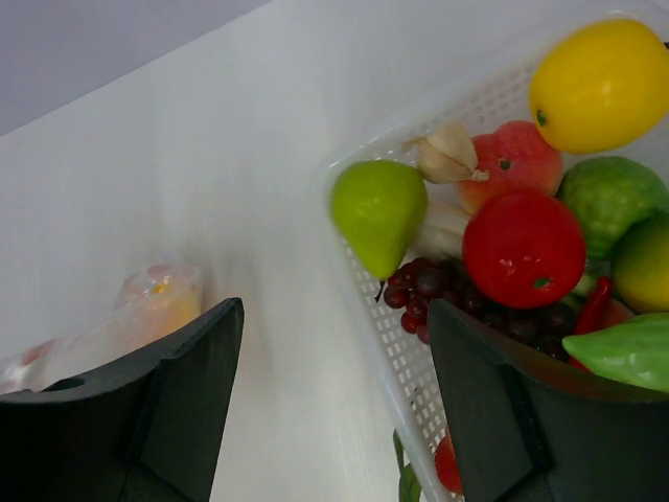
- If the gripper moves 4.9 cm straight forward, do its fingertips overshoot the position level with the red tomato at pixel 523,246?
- No.
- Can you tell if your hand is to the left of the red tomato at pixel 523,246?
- Yes.
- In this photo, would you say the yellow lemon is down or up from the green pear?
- Up.
